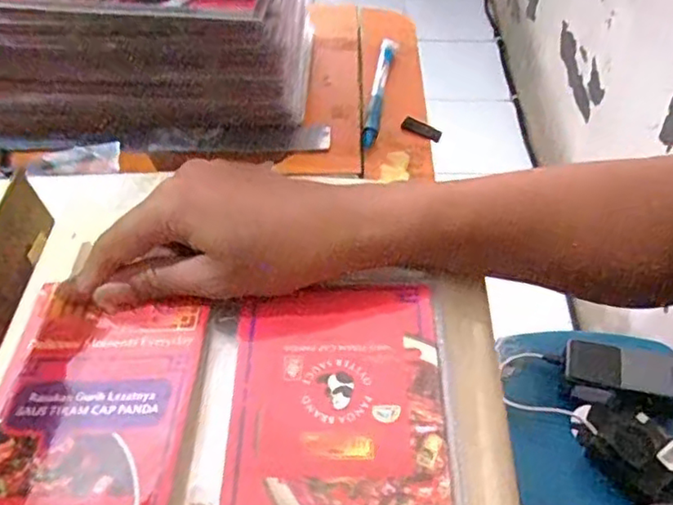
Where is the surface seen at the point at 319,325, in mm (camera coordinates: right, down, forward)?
(-9, 39, 342)

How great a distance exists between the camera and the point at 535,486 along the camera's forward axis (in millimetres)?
637

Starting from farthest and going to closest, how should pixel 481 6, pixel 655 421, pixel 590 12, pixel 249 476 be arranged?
pixel 481 6 > pixel 590 12 > pixel 655 421 > pixel 249 476

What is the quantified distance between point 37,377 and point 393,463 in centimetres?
19.0

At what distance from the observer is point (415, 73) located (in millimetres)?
505

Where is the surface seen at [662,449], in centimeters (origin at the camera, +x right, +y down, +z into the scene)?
(33.7, 20.3, 63.7)

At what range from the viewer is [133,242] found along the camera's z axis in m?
0.339

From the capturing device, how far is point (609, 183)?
14.81 inches

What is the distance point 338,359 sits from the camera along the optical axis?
1.080ft

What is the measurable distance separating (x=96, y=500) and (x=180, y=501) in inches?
1.53

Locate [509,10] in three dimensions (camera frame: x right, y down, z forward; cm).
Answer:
(53.8, -75.4, 194.6)

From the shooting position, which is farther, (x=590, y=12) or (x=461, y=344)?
(x=590, y=12)

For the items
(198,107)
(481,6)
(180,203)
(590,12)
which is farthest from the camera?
(481,6)

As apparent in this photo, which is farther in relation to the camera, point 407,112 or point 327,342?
point 407,112

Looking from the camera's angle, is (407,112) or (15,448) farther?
(407,112)

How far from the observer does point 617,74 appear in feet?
4.032

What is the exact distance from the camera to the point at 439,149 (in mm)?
1707

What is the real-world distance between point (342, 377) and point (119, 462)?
11.2 cm

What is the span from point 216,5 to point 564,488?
55.3 cm

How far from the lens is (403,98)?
1.588 ft

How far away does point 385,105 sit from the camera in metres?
0.481

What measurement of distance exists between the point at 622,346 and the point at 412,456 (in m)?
0.485

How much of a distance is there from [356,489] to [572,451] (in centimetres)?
44.7
